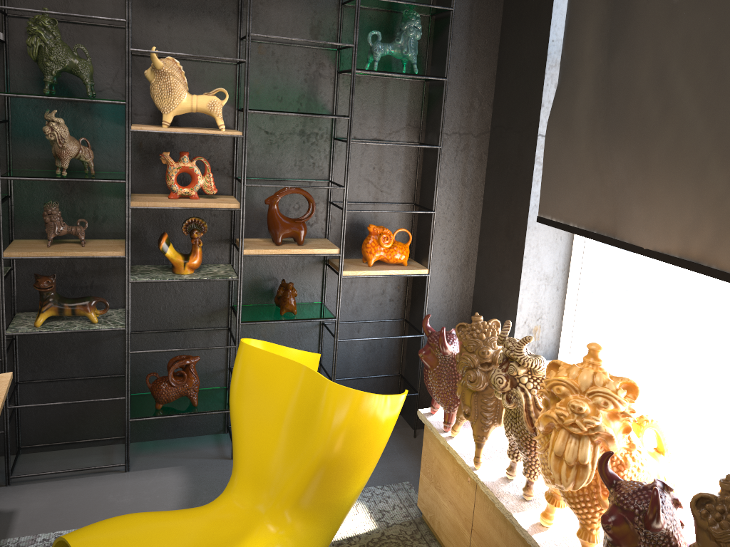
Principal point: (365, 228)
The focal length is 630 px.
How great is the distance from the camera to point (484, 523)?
2235mm

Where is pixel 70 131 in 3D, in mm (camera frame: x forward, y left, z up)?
(2872, 1343, 440)

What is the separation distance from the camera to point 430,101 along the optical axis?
3385 mm

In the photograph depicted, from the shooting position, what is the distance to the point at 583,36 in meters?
2.67

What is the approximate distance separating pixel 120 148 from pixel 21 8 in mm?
707

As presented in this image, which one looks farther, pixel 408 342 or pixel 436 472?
pixel 408 342

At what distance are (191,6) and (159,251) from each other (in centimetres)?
118

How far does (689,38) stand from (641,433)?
4.32 feet

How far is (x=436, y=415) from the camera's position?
2633 mm

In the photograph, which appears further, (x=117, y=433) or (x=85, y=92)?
(x=117, y=433)

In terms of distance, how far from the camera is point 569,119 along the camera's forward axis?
2.74 metres

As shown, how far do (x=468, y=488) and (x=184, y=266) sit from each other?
1.59 metres

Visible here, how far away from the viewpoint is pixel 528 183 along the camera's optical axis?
3.04m

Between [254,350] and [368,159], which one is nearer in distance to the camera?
[254,350]

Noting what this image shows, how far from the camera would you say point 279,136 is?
3191mm

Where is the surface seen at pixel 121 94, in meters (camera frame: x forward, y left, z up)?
(2.91, 1.13, 0.62)

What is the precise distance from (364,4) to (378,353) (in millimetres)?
1900

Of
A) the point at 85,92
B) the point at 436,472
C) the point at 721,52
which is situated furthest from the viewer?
the point at 85,92

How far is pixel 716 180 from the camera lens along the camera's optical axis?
2.04 meters

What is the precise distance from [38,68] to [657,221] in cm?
264

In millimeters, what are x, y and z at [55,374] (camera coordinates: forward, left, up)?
(3056, 1501, -714)

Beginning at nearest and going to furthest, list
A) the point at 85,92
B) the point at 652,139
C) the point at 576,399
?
the point at 576,399 → the point at 652,139 → the point at 85,92

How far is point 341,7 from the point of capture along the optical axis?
3164 mm
